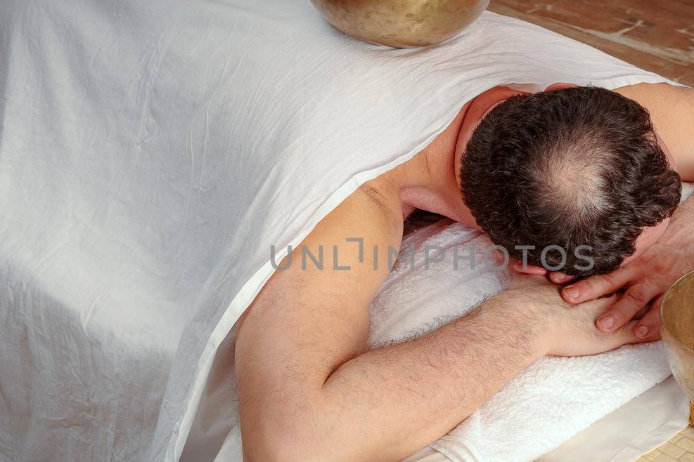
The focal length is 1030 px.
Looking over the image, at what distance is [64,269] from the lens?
1566 mm

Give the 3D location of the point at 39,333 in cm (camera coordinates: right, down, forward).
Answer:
(-45, 15, 155)

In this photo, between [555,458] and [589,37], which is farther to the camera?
[589,37]

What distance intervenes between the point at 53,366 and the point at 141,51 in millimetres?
491

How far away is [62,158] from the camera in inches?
65.9

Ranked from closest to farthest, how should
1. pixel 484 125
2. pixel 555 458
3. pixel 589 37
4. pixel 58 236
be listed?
pixel 555 458 → pixel 484 125 → pixel 58 236 → pixel 589 37

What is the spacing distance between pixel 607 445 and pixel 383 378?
0.26m

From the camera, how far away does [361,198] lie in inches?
53.6

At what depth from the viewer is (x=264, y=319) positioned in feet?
3.93

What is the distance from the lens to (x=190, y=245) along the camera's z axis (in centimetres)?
150

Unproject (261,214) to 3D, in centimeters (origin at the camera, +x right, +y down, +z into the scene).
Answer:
(-11, -2, 131)

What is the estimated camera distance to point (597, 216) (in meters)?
1.21

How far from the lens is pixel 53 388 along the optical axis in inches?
61.0

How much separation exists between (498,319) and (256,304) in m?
0.29

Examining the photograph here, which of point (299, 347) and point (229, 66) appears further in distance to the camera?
point (229, 66)

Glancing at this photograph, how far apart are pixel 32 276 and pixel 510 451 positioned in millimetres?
822

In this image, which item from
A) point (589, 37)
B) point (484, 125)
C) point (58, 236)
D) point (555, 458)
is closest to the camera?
point (555, 458)

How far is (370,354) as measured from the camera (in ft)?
3.79

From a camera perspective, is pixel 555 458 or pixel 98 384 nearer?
pixel 555 458

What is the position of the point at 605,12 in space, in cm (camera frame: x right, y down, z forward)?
(79, -67, 314)

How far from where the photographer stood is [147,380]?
4.72ft

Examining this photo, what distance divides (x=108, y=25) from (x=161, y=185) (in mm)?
288

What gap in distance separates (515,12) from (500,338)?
6.94ft
